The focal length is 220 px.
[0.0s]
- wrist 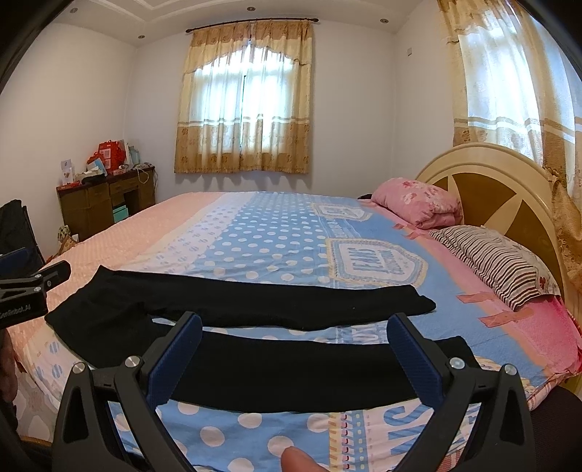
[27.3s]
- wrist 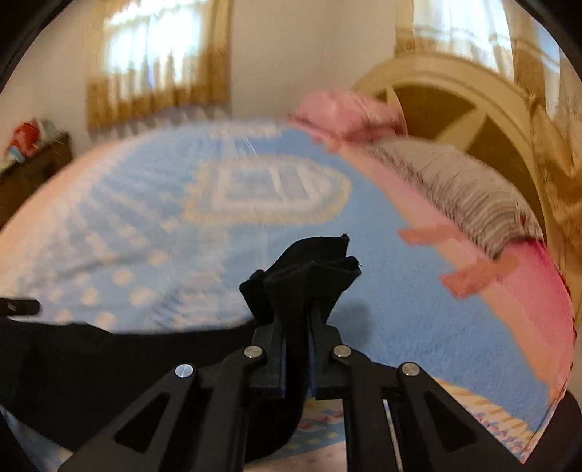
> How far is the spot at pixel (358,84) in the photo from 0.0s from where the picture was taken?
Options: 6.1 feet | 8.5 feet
6.1 feet
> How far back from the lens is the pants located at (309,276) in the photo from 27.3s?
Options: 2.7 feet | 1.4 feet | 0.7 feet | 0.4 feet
0.4 feet
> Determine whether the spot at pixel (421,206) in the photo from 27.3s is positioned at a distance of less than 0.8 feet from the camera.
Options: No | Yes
No
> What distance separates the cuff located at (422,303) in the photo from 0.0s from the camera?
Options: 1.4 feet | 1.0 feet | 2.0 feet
1.4 feet
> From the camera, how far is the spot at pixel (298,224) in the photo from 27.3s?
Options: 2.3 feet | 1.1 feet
1.1 feet
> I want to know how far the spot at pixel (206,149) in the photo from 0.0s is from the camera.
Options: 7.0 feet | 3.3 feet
7.0 feet
